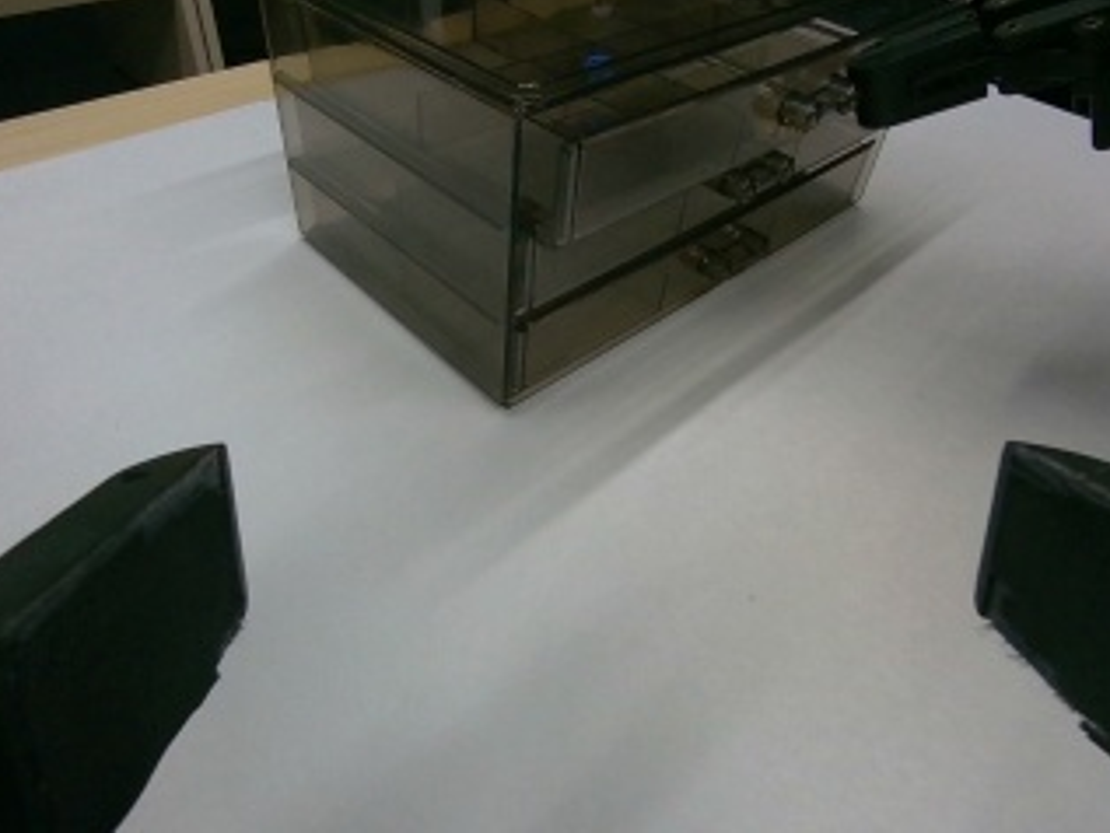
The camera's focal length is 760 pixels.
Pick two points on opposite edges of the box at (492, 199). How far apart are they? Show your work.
Actual size: about 25.8 cm
Edge pixels: (295, 199), (856, 199)
Size in pixels = 856 - 295 = 561 px
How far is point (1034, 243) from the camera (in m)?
0.373
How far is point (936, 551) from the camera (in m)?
0.236
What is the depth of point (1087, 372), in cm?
30.4
